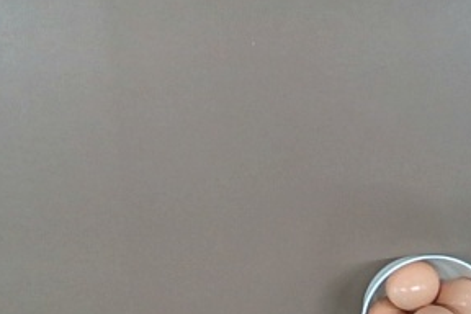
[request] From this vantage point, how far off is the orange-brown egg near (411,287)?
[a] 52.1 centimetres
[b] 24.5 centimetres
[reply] a
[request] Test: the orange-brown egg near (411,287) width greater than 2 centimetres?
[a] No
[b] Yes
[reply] b
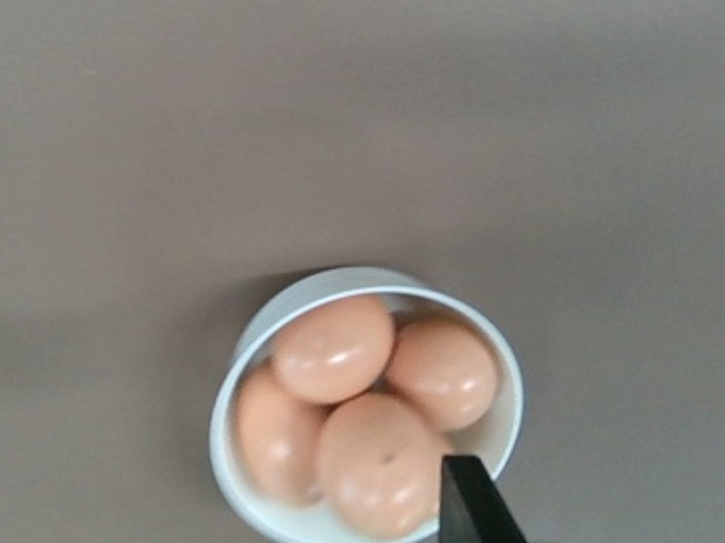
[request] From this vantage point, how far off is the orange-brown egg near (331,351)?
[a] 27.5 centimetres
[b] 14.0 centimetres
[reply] a
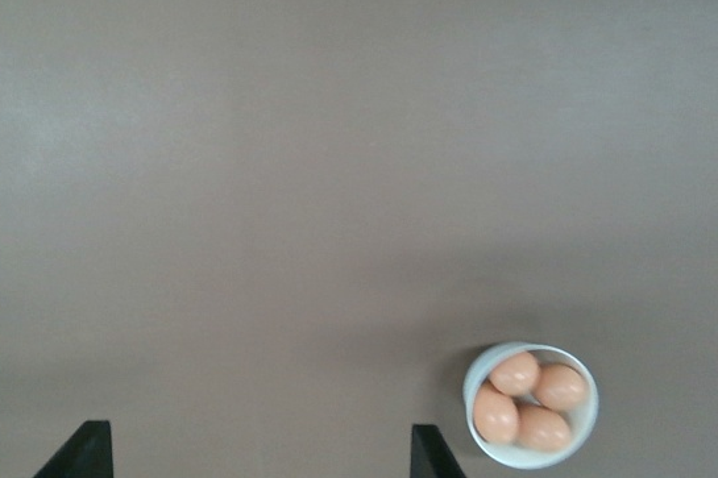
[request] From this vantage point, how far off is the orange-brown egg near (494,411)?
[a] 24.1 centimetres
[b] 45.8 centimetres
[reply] b
